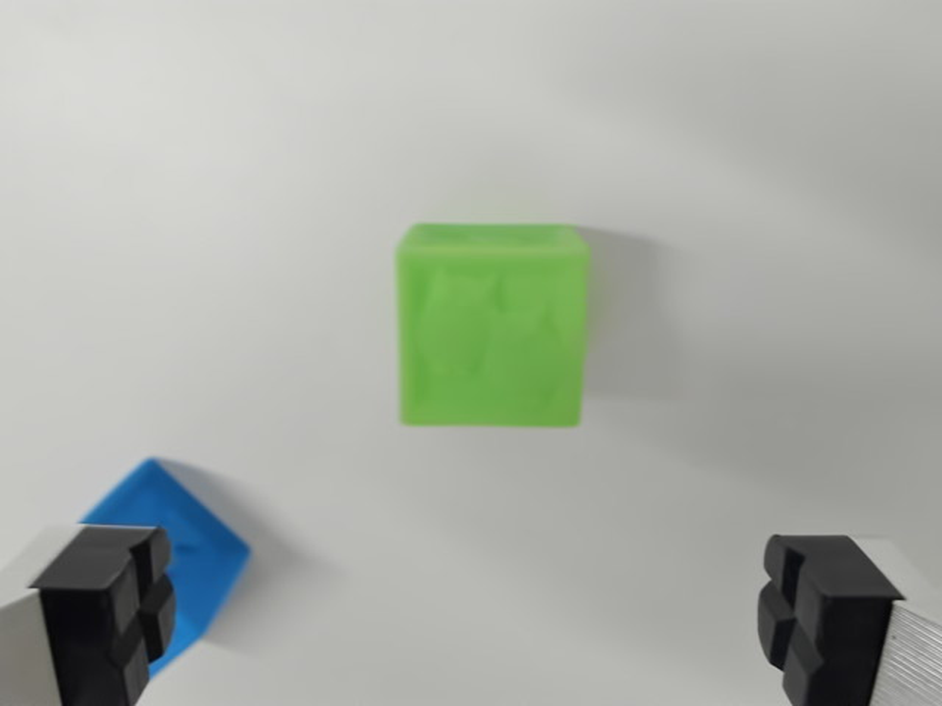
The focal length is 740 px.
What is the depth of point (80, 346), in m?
0.272
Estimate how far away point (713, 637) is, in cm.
30.6
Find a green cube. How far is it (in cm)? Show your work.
Pixel: (492, 294)
Opposite edges: (401, 324), (585, 326)
Span in pixels = √((585 − 401)² + (326 − 324)²) = 184 px
Actual span ≈ 5.4 cm
Depth = focal length × actual span / span in pixels = 740 × 5.4 / 184 = 21.7 cm
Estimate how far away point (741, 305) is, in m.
0.268
